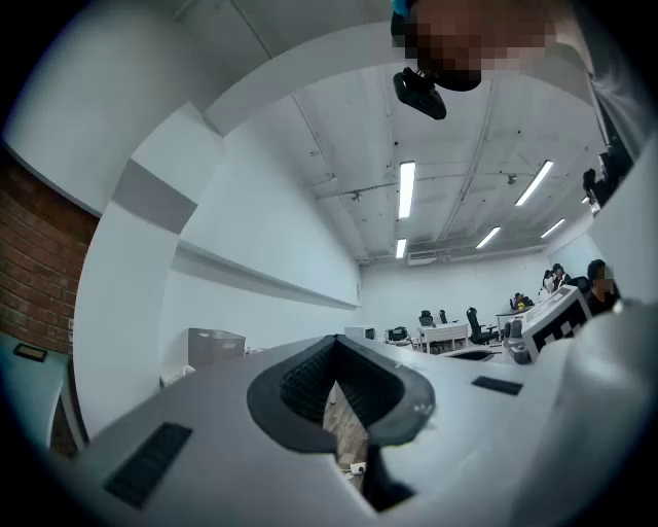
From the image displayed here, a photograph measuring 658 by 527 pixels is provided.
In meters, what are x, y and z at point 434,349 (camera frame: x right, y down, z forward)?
(2.692, 2.300, 3.307)

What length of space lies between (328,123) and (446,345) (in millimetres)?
5244

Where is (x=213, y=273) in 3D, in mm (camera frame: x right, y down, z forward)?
(-847, 84, 958)

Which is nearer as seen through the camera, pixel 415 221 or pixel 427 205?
pixel 427 205

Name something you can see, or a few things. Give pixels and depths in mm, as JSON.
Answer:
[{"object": "basket", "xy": [216, 346], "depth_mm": 598}]

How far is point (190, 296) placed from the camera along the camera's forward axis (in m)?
0.776

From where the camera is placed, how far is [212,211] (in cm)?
83.1

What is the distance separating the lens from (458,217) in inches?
132.13

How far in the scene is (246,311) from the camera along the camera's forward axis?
118.8 cm

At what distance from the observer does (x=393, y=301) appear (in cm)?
478.2

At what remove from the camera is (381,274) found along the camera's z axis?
17.107 ft

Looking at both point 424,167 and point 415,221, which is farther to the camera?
point 415,221

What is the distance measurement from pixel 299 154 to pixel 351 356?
2331mm

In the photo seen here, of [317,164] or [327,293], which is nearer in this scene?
[317,164]

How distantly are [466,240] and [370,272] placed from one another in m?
3.419

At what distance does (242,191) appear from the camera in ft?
3.537

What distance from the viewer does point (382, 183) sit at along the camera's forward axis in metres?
2.386

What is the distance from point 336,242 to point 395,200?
148.6 centimetres
